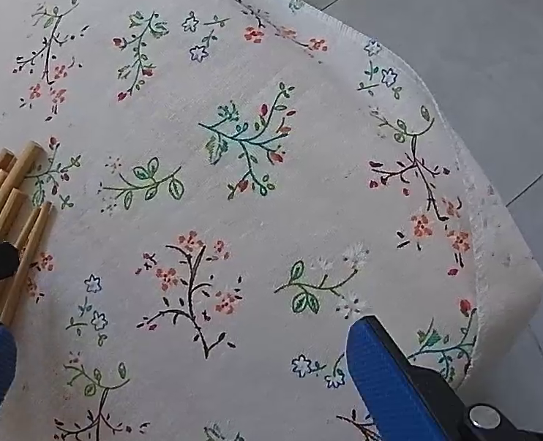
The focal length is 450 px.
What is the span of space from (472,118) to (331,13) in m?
0.20

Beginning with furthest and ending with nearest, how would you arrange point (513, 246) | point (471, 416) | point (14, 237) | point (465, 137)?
point (465, 137) > point (14, 237) > point (513, 246) > point (471, 416)

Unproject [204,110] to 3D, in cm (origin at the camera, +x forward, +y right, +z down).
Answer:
(21.0, -3.1, -5.3)

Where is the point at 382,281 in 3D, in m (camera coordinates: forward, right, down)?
(0.186, 0.047, 0.026)

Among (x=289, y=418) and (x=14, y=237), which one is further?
(x=14, y=237)

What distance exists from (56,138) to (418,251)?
19.3 centimetres

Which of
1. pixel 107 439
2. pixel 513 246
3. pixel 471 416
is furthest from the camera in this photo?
pixel 107 439

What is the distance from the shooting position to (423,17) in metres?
0.47

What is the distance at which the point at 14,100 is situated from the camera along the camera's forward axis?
0.23m

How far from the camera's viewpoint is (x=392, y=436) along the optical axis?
0.09 metres

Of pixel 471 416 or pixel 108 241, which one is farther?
pixel 108 241

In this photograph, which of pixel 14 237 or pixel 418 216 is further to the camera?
pixel 14 237

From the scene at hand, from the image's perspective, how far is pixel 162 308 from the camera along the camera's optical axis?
7.93 inches

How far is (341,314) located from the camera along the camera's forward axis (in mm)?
188

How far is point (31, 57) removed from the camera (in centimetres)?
23.7

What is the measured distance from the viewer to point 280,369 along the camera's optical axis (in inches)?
7.44

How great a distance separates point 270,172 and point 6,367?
13.7 centimetres

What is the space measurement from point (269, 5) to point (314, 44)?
0.131ft

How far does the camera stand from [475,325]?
175 mm

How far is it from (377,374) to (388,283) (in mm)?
87

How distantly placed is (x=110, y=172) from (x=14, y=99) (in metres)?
0.09

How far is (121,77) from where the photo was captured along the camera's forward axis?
22.2cm

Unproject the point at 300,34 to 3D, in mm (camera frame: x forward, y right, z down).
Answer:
(240, 19, -104)
